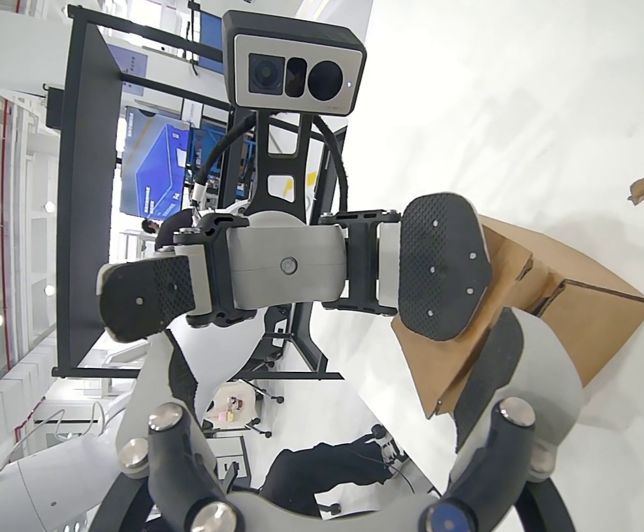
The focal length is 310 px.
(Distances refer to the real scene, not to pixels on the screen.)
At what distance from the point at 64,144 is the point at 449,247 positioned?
2.576ft

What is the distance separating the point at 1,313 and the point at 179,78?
11.548ft

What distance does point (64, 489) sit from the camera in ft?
1.052

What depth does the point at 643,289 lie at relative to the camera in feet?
0.461

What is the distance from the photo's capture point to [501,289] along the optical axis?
0.121 m

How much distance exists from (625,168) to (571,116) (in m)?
0.055

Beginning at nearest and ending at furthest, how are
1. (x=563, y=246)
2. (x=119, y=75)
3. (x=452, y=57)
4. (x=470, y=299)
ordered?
(x=470, y=299) → (x=563, y=246) → (x=452, y=57) → (x=119, y=75)

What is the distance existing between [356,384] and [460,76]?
34.7 centimetres

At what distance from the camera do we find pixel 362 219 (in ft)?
0.517

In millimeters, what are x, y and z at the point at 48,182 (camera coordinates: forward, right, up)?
(4196, -3519, 1063)

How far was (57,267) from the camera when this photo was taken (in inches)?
26.14

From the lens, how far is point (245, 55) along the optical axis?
152 mm

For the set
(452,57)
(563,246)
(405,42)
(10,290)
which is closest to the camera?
(563,246)

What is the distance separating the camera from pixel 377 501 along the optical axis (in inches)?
39.31

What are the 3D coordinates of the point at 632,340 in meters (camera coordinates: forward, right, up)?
(0.140, 0.159, -0.038)

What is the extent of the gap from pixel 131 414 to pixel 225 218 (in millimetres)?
84

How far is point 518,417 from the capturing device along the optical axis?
6.4 cm

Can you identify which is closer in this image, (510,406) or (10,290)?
(510,406)

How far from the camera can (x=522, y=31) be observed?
0.237 m

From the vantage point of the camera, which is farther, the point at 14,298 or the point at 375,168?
the point at 14,298

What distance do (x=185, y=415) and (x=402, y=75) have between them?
43.0 cm

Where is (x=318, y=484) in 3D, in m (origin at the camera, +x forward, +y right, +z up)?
(0.846, -0.016, -0.629)

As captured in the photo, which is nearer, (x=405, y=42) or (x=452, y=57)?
(x=452, y=57)
